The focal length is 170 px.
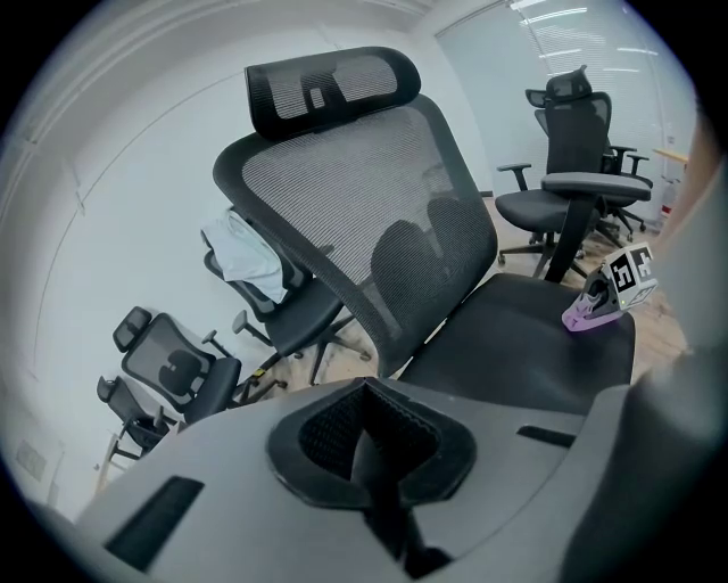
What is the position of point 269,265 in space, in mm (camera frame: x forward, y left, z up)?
(1008, 590, 176)

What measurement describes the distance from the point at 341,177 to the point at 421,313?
11.84 inches

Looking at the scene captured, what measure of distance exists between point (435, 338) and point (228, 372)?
1144 mm

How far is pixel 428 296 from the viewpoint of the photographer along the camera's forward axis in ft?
1.126

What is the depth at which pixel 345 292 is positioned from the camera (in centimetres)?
27.1

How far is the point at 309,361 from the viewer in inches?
50.58

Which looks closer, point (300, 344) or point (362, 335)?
point (300, 344)

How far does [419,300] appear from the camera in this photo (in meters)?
0.334

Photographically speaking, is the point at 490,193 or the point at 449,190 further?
the point at 490,193

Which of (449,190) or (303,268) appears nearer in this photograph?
(449,190)

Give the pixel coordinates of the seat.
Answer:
(522,341)

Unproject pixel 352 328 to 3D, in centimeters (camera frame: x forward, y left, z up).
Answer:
(129.9, 7.6, -27.0)

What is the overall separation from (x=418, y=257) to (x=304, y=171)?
0.851 ft

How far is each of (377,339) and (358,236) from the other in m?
0.181

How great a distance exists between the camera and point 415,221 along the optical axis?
1.033ft

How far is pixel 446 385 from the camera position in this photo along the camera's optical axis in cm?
32.2

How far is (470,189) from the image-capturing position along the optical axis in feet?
1.135

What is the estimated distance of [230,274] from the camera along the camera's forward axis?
2.913 ft
